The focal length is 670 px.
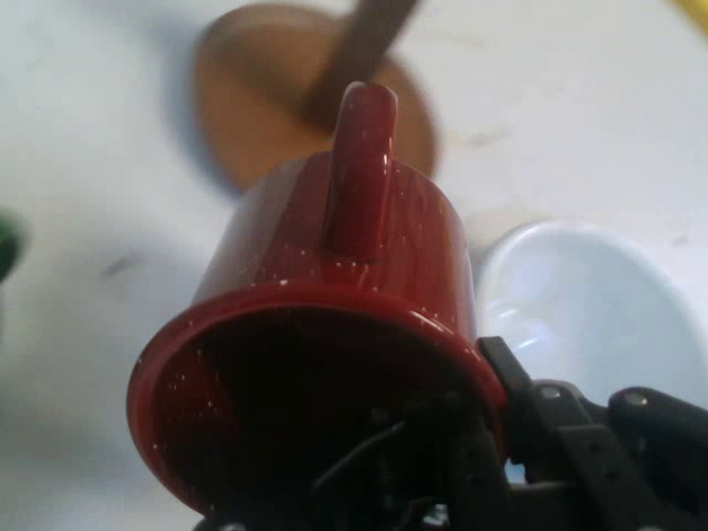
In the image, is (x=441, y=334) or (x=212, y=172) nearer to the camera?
(x=441, y=334)

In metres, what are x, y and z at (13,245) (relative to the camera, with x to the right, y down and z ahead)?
(-0.145, -0.008, 0.286)

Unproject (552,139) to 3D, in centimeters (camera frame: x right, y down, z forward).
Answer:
(13.7, -8.7, 46.7)

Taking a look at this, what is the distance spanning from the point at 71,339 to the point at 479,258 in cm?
22.8

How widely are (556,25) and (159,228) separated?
1.177ft

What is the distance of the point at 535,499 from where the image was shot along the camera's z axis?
108 millimetres

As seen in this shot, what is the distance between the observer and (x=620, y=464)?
10.8cm

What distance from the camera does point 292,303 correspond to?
134mm

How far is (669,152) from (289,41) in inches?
12.25

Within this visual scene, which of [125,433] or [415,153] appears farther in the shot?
[415,153]

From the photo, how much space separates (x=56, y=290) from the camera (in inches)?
11.55

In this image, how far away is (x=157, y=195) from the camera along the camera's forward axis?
33.0 centimetres

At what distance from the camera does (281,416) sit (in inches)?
8.02

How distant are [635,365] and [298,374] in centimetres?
23.6

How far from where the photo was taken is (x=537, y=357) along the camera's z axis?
376mm

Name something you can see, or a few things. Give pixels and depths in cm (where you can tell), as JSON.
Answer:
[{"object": "red mug", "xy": [333, 333]}, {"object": "pale bowl", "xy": [575, 311], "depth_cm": 38.3}]

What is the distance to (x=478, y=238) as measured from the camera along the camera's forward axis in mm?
404
